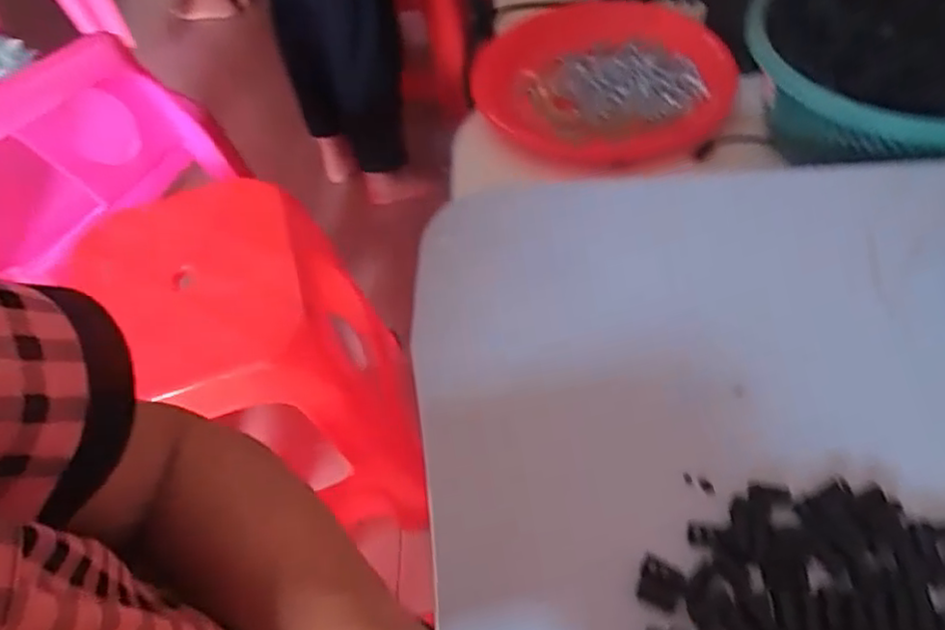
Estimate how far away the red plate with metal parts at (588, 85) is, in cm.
58.8
